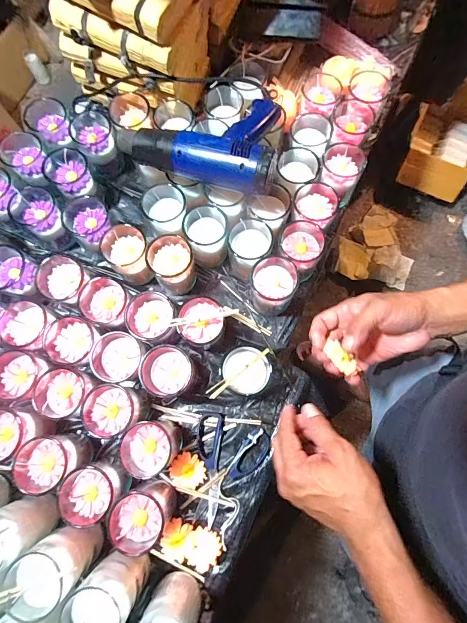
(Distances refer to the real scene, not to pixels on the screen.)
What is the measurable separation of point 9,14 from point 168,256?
5.743 ft

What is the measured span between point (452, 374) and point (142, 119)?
2.135ft

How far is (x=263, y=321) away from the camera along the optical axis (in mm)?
567

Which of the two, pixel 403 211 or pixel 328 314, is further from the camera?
pixel 403 211

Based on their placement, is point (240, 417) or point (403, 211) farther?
point (403, 211)

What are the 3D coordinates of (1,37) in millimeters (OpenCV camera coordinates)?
(-966, -1141, 1379)

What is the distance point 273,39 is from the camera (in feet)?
2.047

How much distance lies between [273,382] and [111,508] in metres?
0.287

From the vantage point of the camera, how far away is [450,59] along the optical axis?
103.7 cm

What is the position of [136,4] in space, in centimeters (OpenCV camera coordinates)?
(-13.8, -43.5, 46.8)

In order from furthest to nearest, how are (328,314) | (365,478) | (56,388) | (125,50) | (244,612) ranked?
(244,612), (125,50), (56,388), (328,314), (365,478)

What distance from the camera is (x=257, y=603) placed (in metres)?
1.110

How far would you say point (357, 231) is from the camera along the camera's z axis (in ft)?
4.410

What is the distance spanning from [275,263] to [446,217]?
123.5 cm

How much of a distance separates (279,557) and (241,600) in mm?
188

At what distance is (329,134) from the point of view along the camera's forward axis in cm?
57.9

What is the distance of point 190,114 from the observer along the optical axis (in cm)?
59.2

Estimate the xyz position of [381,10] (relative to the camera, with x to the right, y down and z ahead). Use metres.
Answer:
(0.296, -0.603, 0.662)

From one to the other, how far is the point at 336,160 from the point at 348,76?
9.79 inches

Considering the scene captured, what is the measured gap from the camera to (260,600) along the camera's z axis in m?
1.111

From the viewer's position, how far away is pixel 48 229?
1.767 ft

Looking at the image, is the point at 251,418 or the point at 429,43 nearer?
the point at 251,418

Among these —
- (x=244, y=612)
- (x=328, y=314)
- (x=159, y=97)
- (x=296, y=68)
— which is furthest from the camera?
(x=244, y=612)
